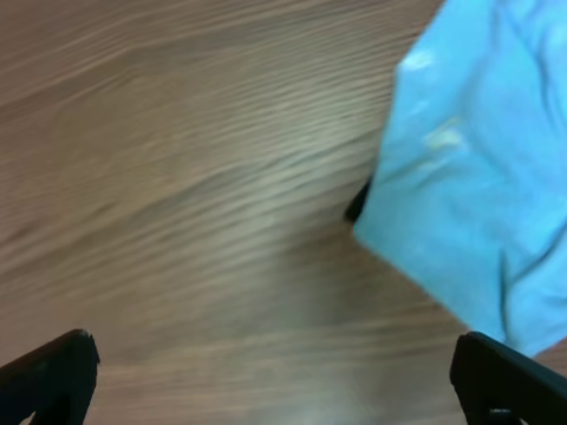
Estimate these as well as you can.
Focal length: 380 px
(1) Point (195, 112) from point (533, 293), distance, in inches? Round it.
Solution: ~10 in
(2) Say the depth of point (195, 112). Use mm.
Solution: Approximately 270 mm.
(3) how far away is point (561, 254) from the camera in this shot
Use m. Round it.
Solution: 0.23 m from the camera.
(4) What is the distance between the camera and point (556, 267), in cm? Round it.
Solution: Depth: 24 cm.
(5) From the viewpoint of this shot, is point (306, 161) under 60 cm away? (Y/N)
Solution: Y
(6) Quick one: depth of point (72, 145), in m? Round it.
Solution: Estimated at 0.28 m.
